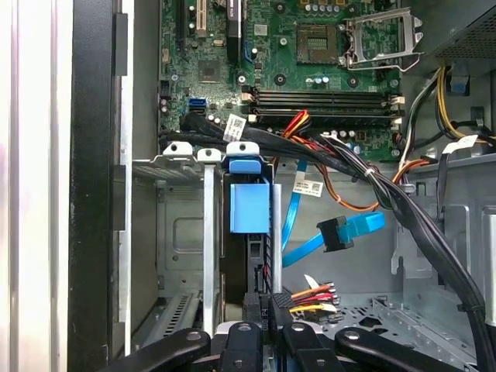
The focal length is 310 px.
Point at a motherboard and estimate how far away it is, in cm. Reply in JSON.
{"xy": [260, 61], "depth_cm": 30.9}
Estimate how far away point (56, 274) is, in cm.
31.1
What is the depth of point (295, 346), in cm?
10.0
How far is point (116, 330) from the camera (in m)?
0.147
